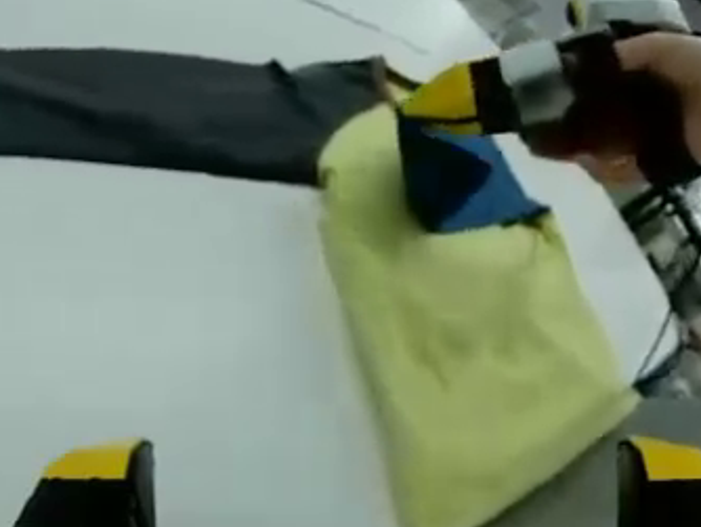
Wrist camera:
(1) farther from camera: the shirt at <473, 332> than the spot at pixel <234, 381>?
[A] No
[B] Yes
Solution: B
